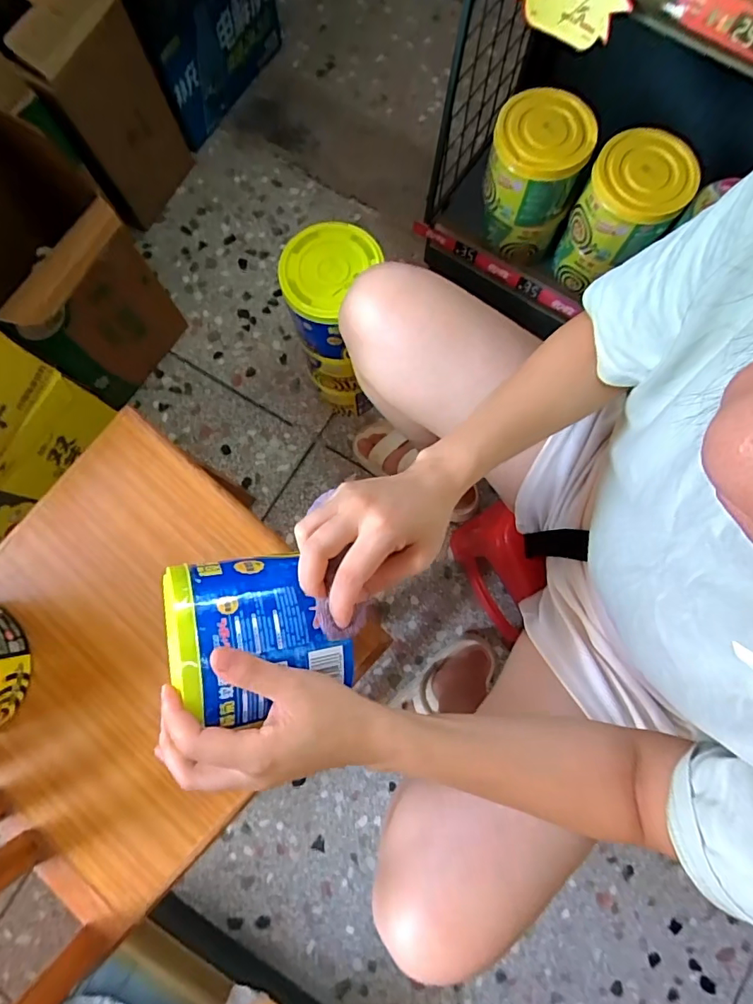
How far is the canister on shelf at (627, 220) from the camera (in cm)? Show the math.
Edge pixels: (677, 137), (557, 281)
Real span ≈ 28.5 cm
Span in pixels = √((677 − 557)² + (281 − 137)²) = 187 px
Focal length ≈ 490 px
Distance from the camera = focal length × real span / span in pixels = 490 × 28.5 / 187 = 74.7 cm
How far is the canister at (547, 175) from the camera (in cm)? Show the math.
Edge pixels: (570, 92), (497, 253)
Real span ≈ 27.2 cm
Span in pixels = √((570 − 497)² + (253 − 92)²) = 177 px
Distance from the camera = focal length × real span / span in pixels = 490 × 27.2 / 177 = 75.3 cm
